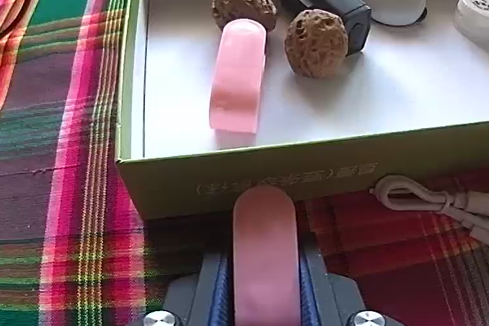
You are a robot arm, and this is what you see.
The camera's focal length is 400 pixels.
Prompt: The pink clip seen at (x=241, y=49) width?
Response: 0.017 metres

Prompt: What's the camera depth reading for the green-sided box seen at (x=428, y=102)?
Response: 0.171 metres

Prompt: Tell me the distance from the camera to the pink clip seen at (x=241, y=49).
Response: 0.148 metres

